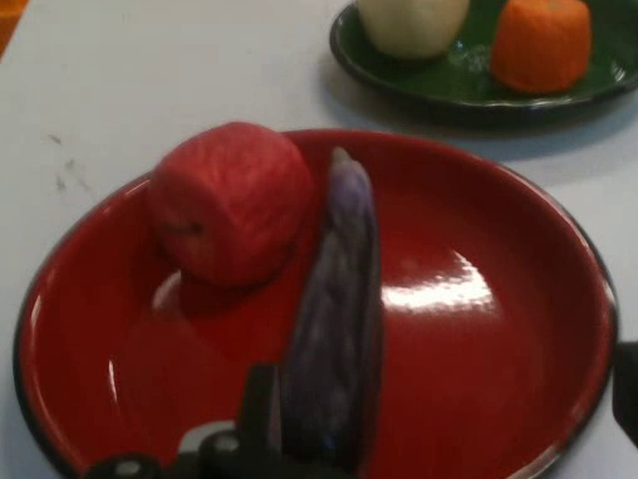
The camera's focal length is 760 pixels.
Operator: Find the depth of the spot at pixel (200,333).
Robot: 341 mm.
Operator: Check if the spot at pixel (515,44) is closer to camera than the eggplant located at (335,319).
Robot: No.
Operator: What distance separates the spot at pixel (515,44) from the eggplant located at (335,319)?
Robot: 271 mm.
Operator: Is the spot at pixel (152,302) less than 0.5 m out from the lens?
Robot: Yes.
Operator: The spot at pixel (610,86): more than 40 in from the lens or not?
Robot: No.
